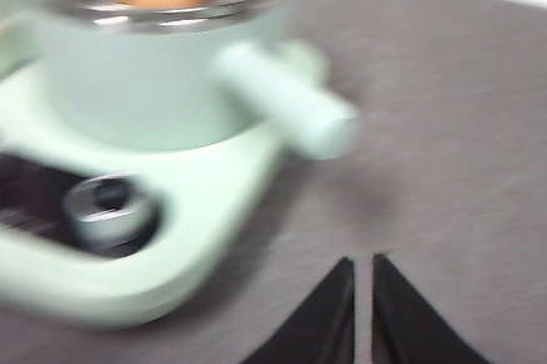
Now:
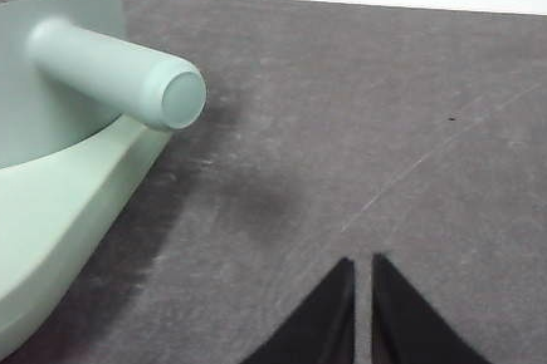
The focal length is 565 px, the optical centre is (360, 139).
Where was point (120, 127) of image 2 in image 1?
[268, 127]
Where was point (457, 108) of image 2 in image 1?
out of view
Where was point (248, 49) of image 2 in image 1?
[369, 32]
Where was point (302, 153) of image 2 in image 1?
[406, 155]
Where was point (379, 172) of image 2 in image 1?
[470, 187]
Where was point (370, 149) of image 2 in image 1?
[466, 161]
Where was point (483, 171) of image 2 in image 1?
out of view
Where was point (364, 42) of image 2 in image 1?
[477, 39]
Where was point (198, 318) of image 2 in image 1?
hidden
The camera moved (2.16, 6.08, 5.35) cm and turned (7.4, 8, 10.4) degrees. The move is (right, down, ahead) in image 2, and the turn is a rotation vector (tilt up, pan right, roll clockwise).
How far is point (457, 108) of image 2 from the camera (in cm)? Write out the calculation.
Match in image 1: out of view, so can't triangulate
Depth by eye ≈ 48.1 cm
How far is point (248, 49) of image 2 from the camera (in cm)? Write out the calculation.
Match in image 1: (369, 32)
Lens distortion: small
Without the rotation = (369, 32) rotated by (-7.4, -8, -10.4) degrees = (278, 113)
Shift in y = 113 − 49 = 64 px
Pixels from centre = 113 − 139 = -26 px
Depth = (focal length × move down − pixels from centre × move ahead) / shift = (565 × 6.08 − (-26) × 5.35) / 64 = (3435.2 − (-139.1)) / 64 = 3574.3 / 64 = 55.8 cm
